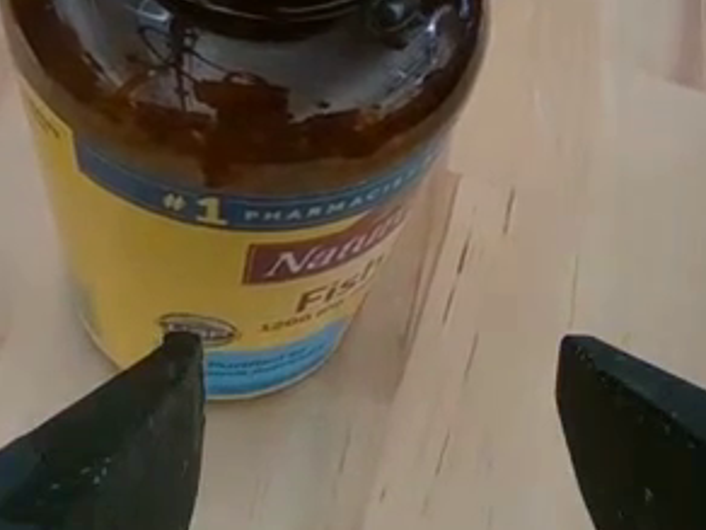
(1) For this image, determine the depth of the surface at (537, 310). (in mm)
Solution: 216 mm.
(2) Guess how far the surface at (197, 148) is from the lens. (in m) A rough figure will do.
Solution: 0.10 m.
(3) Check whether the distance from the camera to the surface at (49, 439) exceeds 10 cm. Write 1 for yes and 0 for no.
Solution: 0
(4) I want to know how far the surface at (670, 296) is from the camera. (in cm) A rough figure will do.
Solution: 23 cm.
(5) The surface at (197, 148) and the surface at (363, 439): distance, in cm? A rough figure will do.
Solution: 11 cm.
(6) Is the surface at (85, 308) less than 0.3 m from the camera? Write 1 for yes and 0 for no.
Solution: 1
